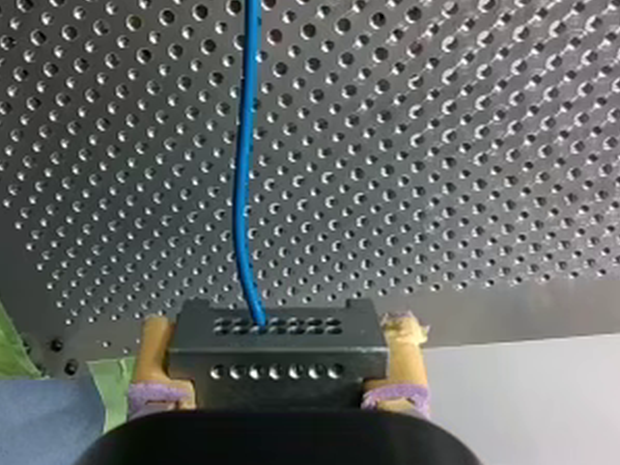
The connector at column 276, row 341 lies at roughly 4.5 inches from the camera.
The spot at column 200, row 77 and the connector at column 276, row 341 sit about 11.8 inches from each other.
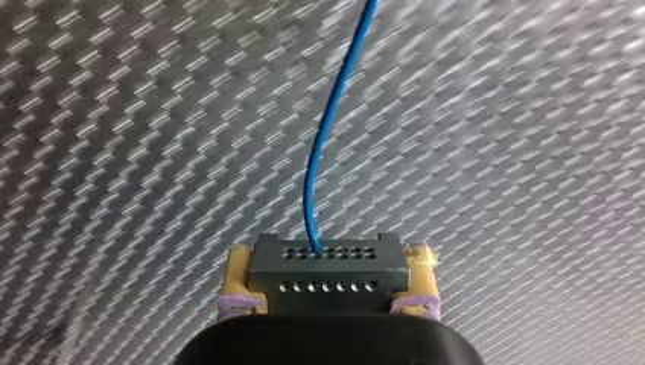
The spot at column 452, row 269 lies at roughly 14.5 inches from the camera.
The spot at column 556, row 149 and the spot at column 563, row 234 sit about 3.5 inches from each other.
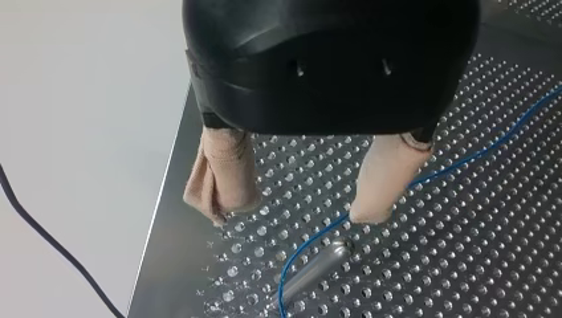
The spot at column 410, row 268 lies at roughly 15.0 inches from the camera.
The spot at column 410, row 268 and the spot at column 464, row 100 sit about 9.7 inches from each other.
